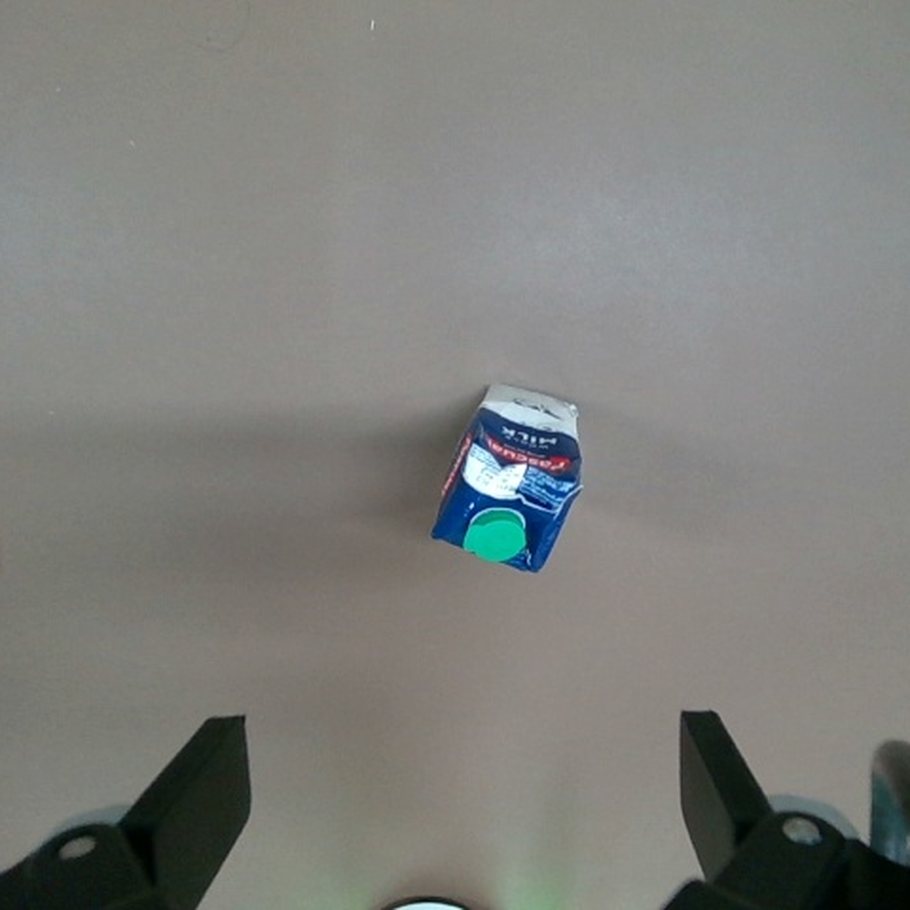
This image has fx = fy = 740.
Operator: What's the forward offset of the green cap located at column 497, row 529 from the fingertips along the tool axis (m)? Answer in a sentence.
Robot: In the gripper's forward direction, the gap from the tips to the green cap located at column 497, row 529 measures 0.248 meters.
